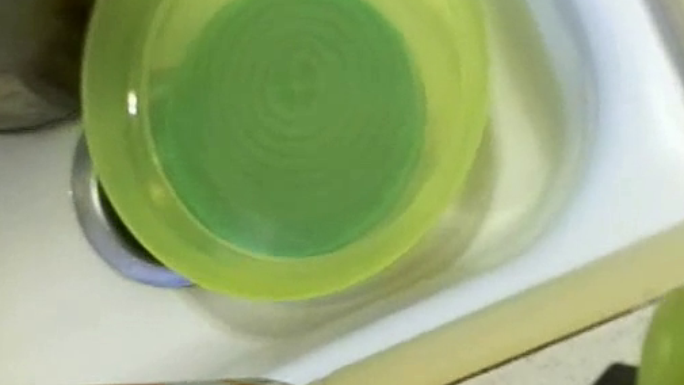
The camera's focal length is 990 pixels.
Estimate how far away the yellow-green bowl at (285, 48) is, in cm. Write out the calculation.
Real size ≈ 17.9 cm
Edge pixels: (83, 75), (486, 75)
Apparent size = 486 − 83 = 403 px
Depth = focal length × real size / apparent size = 990 × 17.9 / 403 = 44.0 cm
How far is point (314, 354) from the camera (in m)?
0.329
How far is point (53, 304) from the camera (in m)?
0.514
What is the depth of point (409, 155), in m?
0.419
